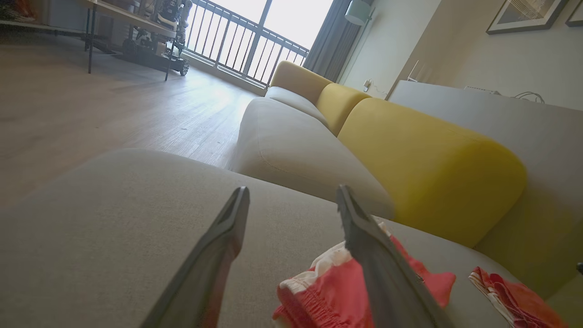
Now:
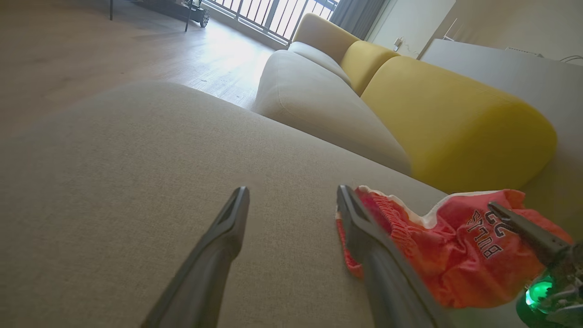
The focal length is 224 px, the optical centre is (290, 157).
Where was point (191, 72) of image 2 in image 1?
[171, 121]
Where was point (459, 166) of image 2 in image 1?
[440, 204]
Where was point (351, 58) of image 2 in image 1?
[326, 100]
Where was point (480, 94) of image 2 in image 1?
[449, 134]
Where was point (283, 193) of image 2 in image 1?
[269, 275]
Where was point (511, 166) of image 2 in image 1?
[487, 200]
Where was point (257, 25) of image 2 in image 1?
[235, 71]
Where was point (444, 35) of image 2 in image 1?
[408, 77]
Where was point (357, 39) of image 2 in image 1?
[329, 82]
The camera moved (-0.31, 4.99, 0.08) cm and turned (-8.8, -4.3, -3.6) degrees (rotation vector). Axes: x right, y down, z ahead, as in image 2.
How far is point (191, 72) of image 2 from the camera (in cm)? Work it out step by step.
Same point in image 1: (171, 121)
Lens distortion: small
With the camera's turn undone = (171, 121) rotated by (8.8, 4.3, 3.6) degrees = (191, 80)
Parallax in y = 80 − 72 = 8 px, too small to triangulate
Estimated depth ≈ 129.2 cm
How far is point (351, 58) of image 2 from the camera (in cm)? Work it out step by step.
Same point in image 1: (326, 100)
Lens distortion: small
With the camera's turn undone = (326, 100) rotated by (8.8, 4.3, 3.6) degrees = (351, 63)
Parallax in y = 63 − 58 = 5 px, too small to triangulate
Estimated depth ≈ 196.0 cm
